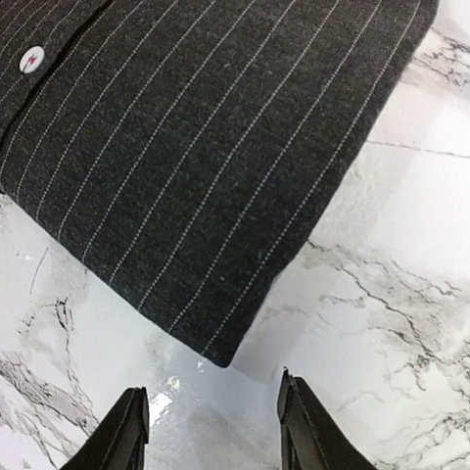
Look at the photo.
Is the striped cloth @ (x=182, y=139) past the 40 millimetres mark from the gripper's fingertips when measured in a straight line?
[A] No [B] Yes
B

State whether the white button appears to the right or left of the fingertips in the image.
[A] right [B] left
B

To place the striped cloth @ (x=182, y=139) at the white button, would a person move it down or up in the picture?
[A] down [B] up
B

